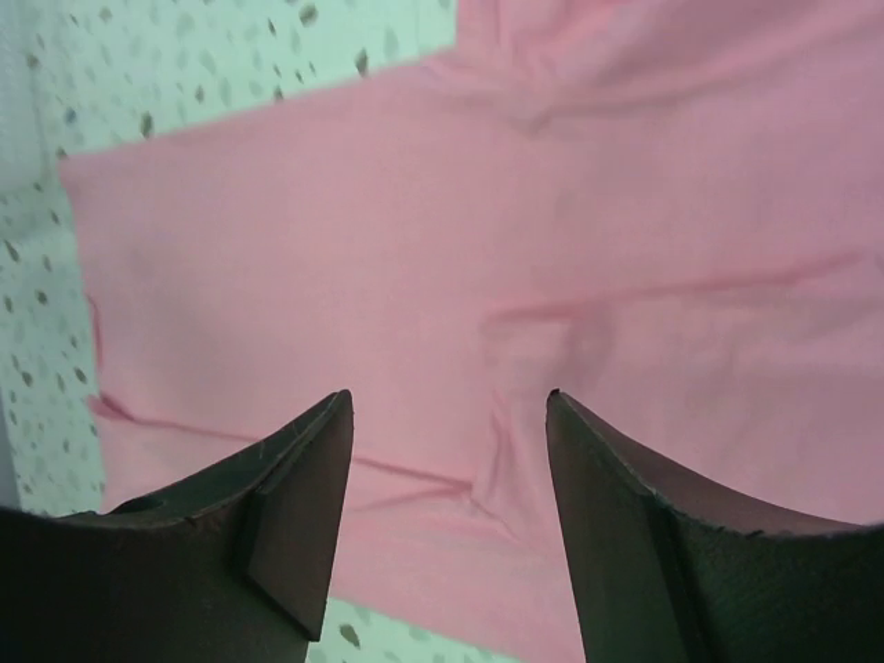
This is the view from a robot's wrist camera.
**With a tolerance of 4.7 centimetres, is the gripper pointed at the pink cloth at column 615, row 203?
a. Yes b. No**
b

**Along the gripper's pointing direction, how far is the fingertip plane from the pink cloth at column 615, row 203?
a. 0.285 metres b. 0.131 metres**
b

